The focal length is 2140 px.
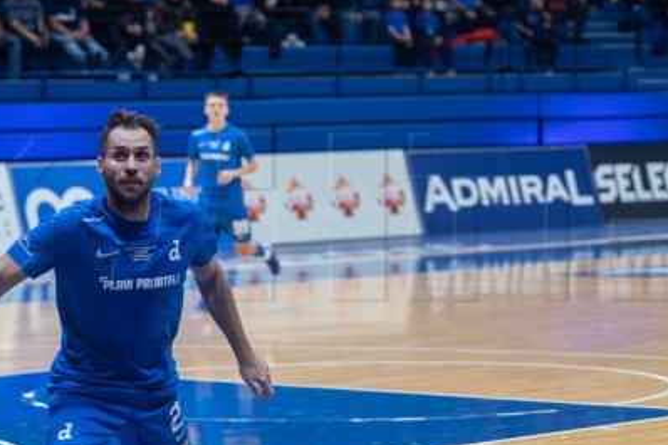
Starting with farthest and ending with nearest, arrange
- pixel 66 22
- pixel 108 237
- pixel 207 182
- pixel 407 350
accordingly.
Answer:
pixel 66 22 > pixel 207 182 > pixel 407 350 > pixel 108 237

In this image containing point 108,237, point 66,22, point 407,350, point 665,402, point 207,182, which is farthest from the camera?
point 66,22

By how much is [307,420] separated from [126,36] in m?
15.5

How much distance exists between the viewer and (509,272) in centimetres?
2409

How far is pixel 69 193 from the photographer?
2615 centimetres

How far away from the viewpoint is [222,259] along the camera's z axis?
27275 millimetres

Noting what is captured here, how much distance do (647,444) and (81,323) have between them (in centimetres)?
503

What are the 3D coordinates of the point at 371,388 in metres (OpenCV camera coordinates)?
(0.26, 1.16, 14.91)

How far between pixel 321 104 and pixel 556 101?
4013 mm

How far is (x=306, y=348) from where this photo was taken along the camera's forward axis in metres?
17.4

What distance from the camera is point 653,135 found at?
3274 centimetres

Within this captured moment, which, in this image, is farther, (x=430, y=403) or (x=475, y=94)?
(x=475, y=94)

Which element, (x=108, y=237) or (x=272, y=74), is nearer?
(x=108, y=237)

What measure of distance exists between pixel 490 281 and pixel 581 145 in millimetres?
8832

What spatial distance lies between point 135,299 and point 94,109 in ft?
65.5

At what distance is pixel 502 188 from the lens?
3072cm

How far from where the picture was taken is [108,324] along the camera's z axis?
7762mm

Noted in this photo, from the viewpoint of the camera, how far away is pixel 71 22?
2779 centimetres

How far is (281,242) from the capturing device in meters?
28.2

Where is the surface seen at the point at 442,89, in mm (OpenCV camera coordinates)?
(1572, -1926, 31036)

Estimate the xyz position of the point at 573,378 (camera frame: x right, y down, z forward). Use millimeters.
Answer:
(1689, 1102, 15098)

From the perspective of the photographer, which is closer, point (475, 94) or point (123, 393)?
point (123, 393)

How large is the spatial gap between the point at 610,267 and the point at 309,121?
6326 mm
